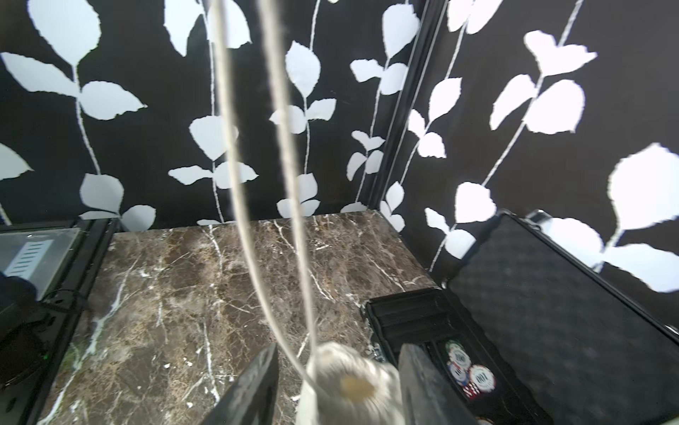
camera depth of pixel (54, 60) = 39.6 cm
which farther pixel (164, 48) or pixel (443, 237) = pixel (443, 237)
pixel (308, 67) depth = 54.8 cm
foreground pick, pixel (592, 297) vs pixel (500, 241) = pixel (592, 297)
